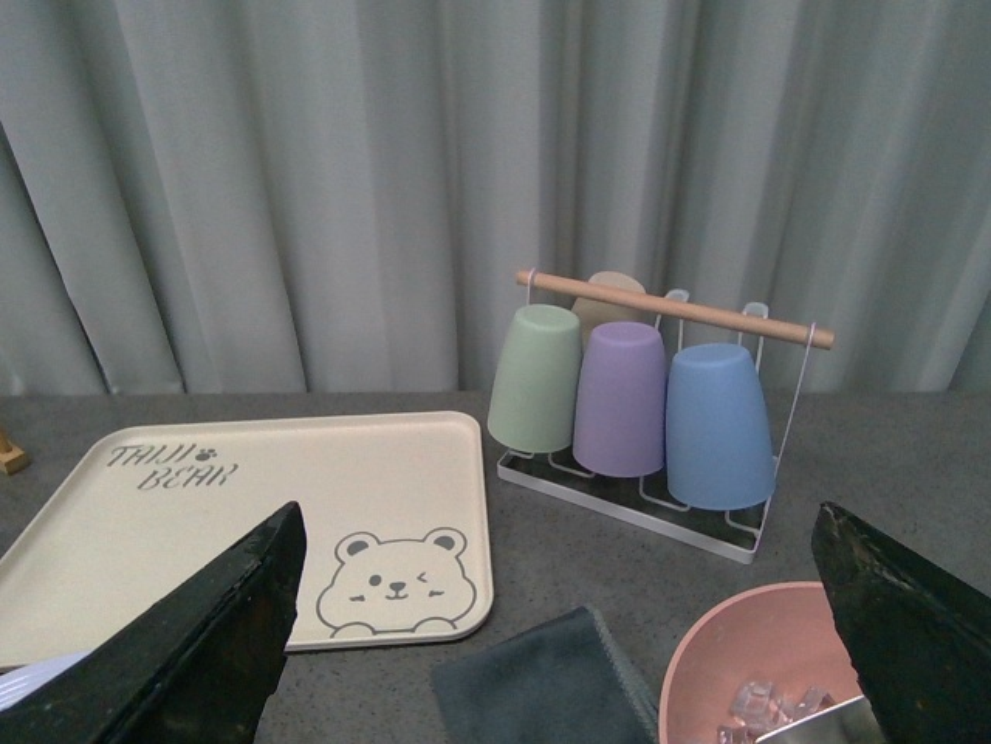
Prompt: Which way should the blue cup at x=720, y=456 slide to get closer to the centre of the photo, right or left? Answer in JSON.
Response: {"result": "left"}

Prompt: If the gripper were lined up over the blue cup at x=720, y=456 but meant to reach the green cup at x=534, y=388, which way should it shift in the image, right or left? Answer in JSON.
Response: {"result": "left"}

